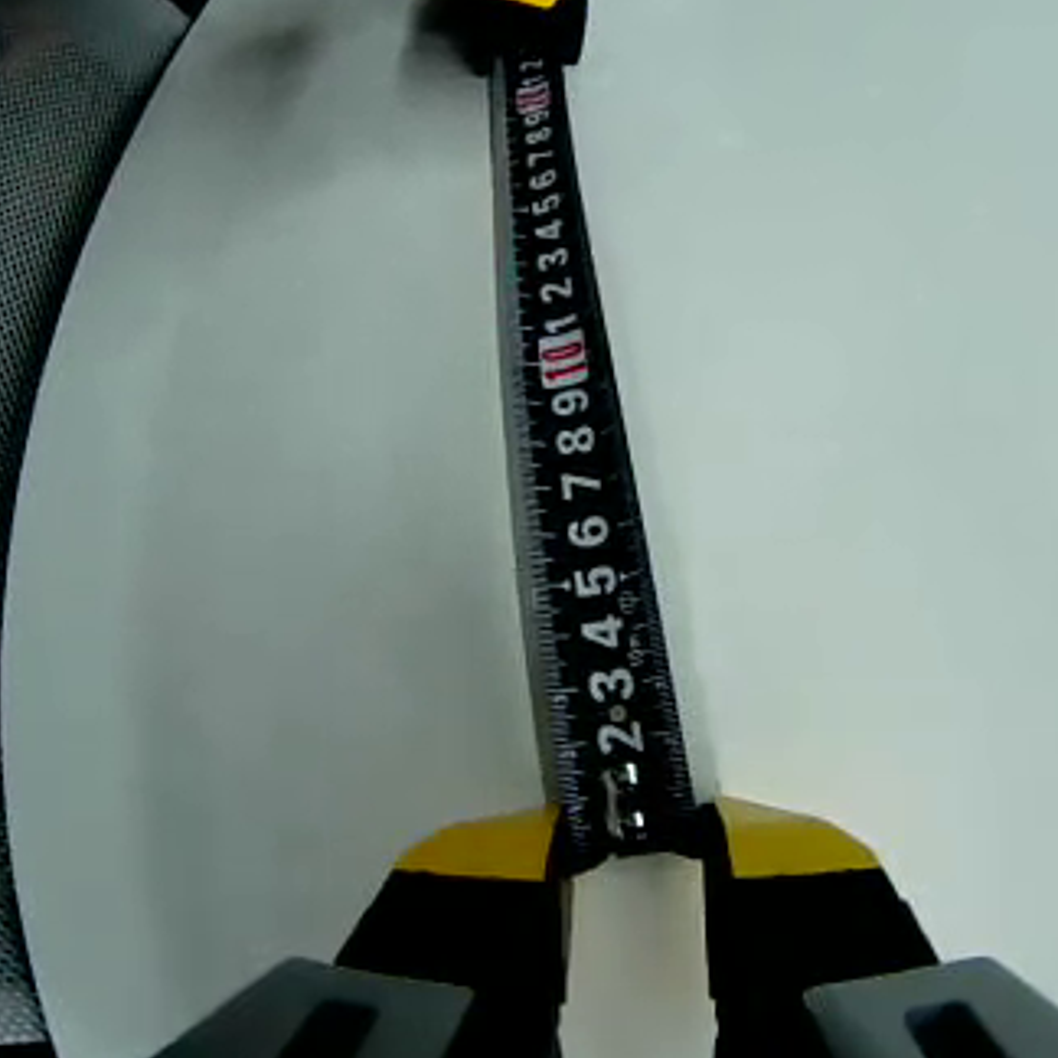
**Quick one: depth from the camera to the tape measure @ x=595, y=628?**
12.6 centimeters

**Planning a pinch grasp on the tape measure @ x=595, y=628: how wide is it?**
2.3 centimeters

